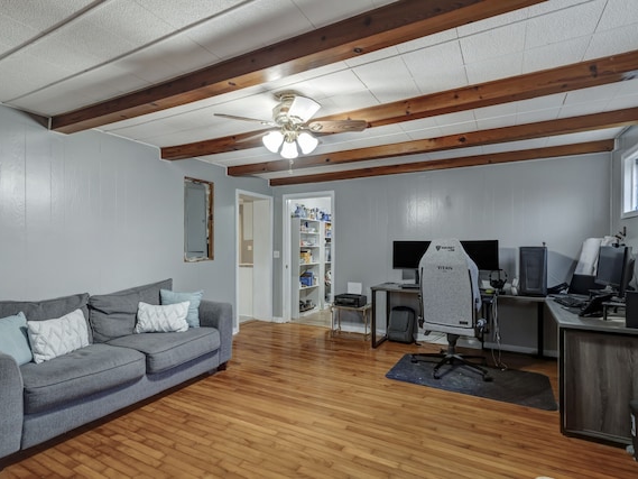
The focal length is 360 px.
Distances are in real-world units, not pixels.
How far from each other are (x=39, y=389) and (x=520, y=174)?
4922 millimetres

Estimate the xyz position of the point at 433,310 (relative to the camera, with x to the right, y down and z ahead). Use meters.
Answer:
(1.10, 0.68, 3.46)

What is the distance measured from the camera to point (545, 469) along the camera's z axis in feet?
6.73

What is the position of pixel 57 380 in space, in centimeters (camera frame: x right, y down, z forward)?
(-164, 88, 223)

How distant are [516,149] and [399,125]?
173 centimetres

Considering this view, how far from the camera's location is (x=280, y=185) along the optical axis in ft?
19.1

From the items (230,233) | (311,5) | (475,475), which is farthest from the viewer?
(230,233)

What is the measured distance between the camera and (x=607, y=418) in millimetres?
2347

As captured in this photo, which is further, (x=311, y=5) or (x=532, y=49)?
(x=532, y=49)

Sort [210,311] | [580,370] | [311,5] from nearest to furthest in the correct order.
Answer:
[311,5] → [580,370] → [210,311]

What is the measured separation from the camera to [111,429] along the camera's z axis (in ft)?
8.25

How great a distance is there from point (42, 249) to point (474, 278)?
380 cm

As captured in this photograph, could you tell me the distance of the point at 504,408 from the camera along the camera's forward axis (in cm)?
282

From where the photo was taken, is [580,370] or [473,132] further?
[473,132]

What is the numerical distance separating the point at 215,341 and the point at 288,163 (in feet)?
7.74

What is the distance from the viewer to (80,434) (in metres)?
2.45

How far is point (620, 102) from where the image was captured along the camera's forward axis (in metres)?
2.77

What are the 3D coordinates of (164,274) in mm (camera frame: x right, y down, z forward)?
(-1788, 402, 4118)

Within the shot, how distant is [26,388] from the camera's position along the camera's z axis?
6.91 ft

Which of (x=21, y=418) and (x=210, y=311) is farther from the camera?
(x=210, y=311)

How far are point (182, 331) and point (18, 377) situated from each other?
4.44 feet

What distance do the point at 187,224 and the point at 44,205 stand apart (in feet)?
5.33

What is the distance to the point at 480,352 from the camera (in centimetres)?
434
